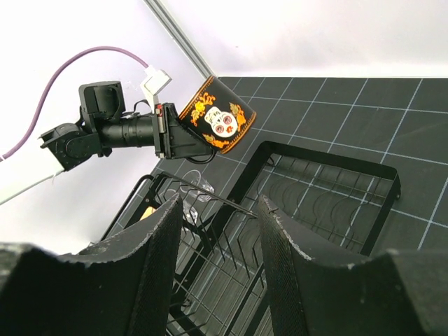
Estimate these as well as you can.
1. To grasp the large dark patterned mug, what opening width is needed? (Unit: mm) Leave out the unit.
109
